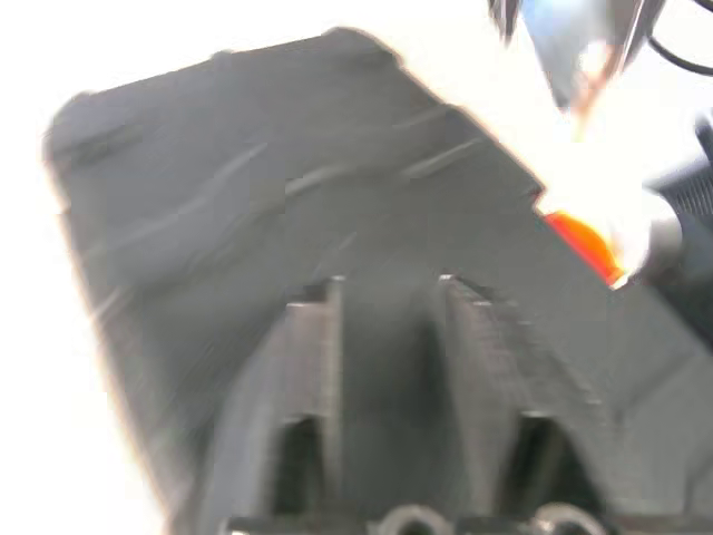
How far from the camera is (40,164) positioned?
0.137 meters

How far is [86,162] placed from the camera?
0.149m

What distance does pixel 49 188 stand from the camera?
5.32 inches

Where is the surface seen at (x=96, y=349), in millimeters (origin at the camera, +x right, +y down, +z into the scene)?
(-64, 20, 107)

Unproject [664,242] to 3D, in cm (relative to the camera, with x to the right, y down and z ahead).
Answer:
(23.7, -1.9, 32.9)

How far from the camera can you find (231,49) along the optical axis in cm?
18.3

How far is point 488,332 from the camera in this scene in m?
0.071

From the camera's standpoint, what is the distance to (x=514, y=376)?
2.49 inches

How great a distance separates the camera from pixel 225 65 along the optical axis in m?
0.183

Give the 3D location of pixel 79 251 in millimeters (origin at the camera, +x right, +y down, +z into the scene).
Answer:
(-80, -5, 126)

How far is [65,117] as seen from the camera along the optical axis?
0.498 feet

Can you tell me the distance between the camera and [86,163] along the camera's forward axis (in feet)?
0.487
